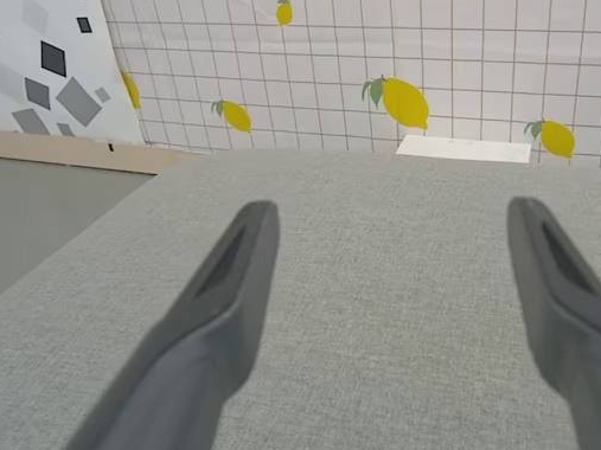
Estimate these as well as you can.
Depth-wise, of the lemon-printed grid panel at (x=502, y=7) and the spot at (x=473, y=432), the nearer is the spot at (x=473, y=432).
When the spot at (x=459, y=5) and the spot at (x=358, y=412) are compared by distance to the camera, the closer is the spot at (x=358, y=412).
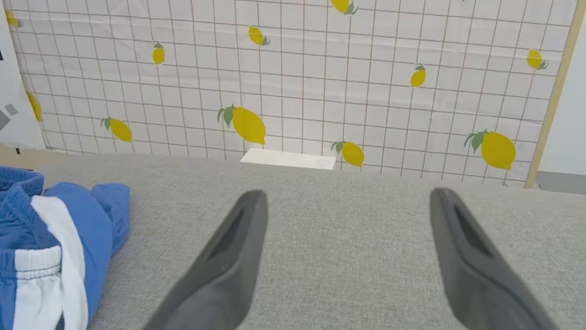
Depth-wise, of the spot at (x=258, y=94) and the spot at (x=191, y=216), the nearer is the spot at (x=191, y=216).
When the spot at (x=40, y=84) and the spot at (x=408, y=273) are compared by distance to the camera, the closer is the spot at (x=408, y=273).
